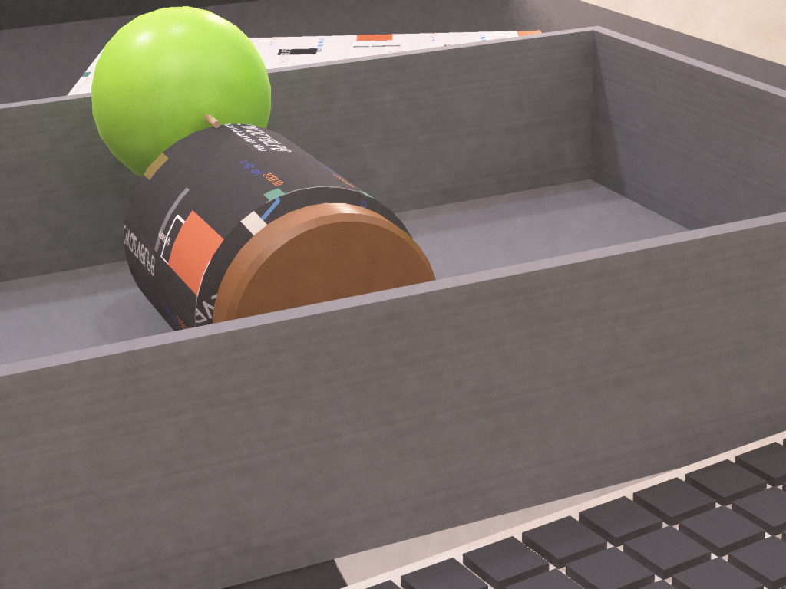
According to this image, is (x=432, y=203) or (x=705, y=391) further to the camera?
(x=432, y=203)

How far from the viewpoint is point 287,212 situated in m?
0.474

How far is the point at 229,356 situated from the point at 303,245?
7.5 cm

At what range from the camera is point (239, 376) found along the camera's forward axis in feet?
1.306

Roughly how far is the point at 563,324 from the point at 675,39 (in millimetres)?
624

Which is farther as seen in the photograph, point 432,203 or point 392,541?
point 432,203

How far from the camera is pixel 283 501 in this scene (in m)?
0.417

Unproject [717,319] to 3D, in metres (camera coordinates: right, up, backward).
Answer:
(0.097, -0.007, -0.460)

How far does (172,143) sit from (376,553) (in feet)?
0.630

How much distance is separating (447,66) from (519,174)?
2.63 inches

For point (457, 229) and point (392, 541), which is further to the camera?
point (457, 229)

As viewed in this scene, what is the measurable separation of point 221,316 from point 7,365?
0.099m

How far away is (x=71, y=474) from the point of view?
38.7 cm

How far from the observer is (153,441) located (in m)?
0.394

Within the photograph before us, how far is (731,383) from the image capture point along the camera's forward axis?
0.471m

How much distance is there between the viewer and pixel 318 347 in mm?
405

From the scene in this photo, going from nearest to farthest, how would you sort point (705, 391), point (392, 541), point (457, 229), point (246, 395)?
1. point (246, 395)
2. point (392, 541)
3. point (705, 391)
4. point (457, 229)

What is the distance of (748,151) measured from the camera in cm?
61.6

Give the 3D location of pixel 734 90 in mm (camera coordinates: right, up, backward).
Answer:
(137, 82, -617)

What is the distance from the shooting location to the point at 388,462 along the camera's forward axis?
42.7cm

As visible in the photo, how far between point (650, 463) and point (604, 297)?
0.201 feet

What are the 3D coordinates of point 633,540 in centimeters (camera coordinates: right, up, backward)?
(6.3, -6.5, -40.3)

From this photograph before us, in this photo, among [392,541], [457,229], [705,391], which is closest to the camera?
[392,541]
